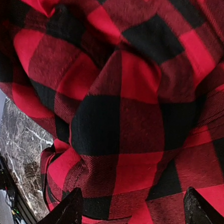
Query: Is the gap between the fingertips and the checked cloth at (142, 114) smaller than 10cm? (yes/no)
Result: yes
